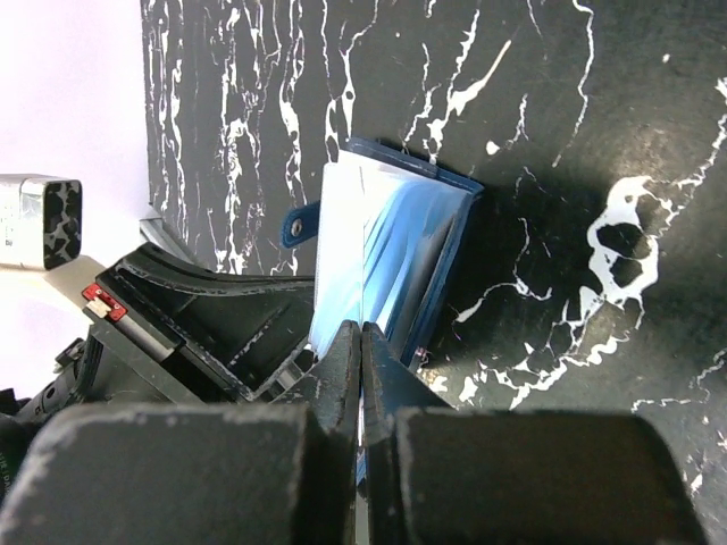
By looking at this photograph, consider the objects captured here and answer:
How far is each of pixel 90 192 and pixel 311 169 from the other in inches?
16.27

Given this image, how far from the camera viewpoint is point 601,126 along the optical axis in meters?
0.147

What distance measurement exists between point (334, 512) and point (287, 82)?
0.910ft

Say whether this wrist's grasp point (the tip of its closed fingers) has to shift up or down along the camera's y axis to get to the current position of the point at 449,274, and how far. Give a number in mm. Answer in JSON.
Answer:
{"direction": "up", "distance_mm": 21}

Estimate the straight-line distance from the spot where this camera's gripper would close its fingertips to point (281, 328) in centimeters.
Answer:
11.0

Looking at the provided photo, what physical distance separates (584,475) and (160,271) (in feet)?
0.756

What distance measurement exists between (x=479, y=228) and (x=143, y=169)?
0.525 m

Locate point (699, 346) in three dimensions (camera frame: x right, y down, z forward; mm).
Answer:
(103, 22, 137)

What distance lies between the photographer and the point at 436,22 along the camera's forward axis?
190mm

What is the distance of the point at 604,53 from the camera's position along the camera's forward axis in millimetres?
143

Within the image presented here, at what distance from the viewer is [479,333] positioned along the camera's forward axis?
0.201m

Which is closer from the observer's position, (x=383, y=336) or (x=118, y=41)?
(x=383, y=336)

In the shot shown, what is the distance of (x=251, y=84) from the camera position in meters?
0.321

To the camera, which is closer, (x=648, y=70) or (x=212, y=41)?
(x=648, y=70)

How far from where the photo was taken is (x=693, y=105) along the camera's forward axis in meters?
0.128

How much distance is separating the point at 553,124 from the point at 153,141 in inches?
19.20

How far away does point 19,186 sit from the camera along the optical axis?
20.0 centimetres

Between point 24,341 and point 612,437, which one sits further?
point 24,341

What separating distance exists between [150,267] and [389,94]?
148 mm

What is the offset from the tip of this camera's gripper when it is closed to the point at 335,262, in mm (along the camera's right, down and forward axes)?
(-12, -25, 35)

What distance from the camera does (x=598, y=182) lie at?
15.1 cm

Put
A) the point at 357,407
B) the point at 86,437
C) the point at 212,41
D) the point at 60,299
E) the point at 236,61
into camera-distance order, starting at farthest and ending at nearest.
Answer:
the point at 212,41, the point at 236,61, the point at 60,299, the point at 357,407, the point at 86,437

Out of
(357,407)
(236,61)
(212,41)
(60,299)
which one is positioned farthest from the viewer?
(212,41)

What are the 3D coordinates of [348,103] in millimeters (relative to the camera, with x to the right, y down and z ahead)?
(-11, -95, 243)

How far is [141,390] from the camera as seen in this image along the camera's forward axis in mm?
223

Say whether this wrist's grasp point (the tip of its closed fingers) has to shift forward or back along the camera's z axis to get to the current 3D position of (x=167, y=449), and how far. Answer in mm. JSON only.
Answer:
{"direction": "back", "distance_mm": 117}

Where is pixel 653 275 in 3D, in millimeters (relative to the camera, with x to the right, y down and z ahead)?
(93, -1, 143)
